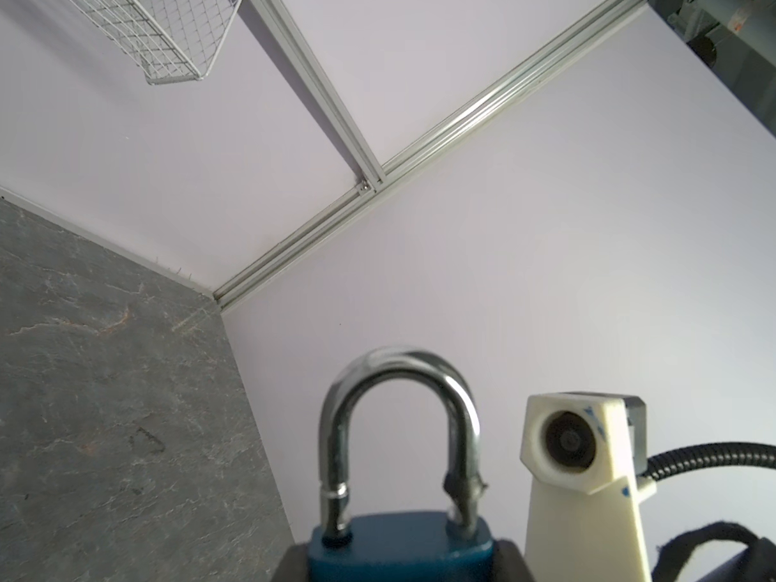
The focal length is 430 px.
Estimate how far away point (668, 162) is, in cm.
69.7
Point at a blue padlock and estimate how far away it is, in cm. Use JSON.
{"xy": [399, 577], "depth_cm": 8.1}
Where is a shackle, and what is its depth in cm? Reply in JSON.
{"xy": [416, 365], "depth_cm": 8.6}
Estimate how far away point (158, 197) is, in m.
0.66
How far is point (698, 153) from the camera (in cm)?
68.7
